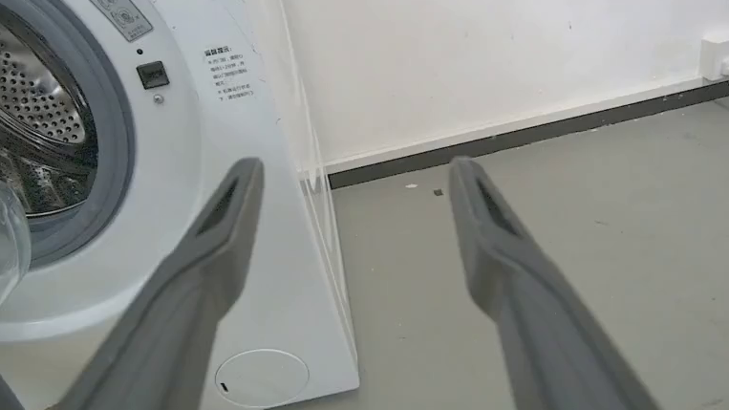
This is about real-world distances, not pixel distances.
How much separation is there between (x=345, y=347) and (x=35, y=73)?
0.663 meters

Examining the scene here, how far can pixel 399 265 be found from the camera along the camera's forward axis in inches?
33.71

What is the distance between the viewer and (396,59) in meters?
0.928

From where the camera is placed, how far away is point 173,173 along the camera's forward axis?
17.77 inches

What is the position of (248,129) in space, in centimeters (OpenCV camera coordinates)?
(-10.4, -6.8, 41.6)

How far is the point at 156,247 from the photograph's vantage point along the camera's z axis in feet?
1.627

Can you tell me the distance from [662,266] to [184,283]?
32.60 inches

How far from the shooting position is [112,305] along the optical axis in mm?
521

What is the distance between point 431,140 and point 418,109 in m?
0.084

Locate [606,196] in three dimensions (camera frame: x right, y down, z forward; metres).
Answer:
(0.450, -0.017, 0.893)

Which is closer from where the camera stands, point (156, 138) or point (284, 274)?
point (156, 138)

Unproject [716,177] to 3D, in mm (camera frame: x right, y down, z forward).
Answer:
(648, -51, 875)

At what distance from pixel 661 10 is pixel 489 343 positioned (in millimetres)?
780

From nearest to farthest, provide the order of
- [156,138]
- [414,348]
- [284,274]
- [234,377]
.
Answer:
1. [156,138]
2. [284,274]
3. [234,377]
4. [414,348]

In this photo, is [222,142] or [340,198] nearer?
[222,142]

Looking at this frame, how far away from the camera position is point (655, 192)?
2.871ft

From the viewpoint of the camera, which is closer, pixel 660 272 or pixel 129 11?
pixel 129 11

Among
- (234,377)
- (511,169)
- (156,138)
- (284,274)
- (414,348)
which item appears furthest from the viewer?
(511,169)

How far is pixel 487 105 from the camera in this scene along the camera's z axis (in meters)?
1.011

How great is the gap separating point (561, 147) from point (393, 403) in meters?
0.685

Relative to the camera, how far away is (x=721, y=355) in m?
0.616

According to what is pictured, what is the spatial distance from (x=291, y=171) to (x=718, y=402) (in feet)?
1.831

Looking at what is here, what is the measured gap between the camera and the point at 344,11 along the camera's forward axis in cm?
86.2
